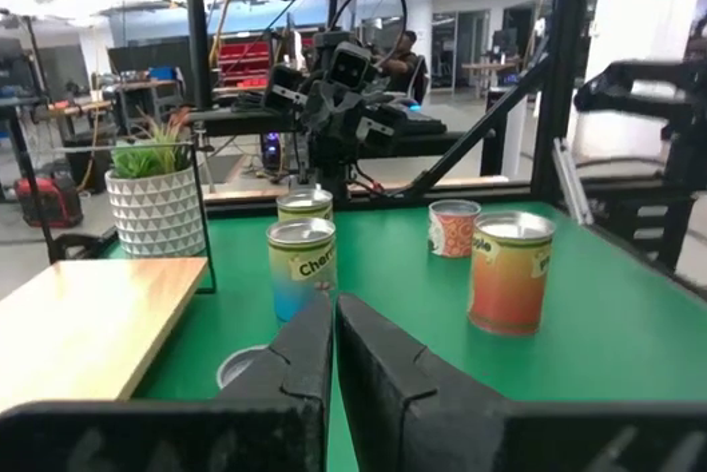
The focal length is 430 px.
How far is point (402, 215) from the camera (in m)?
0.736
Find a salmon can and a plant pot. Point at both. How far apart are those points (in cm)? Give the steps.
Salmon can: at (455, 213), depth ≈ 59.1 cm
Plant pot: at (154, 202), depth ≈ 59.2 cm
Difference across the image ≈ 41.2 cm
Depth difference = 59.2 - 59.1 = 0.1 cm
Straight-line distance = √(difference across the image² + depth difference²) = √(41.2² + 0.1²) = 41.2 cm
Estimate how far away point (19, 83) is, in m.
4.024
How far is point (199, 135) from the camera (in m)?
1.229
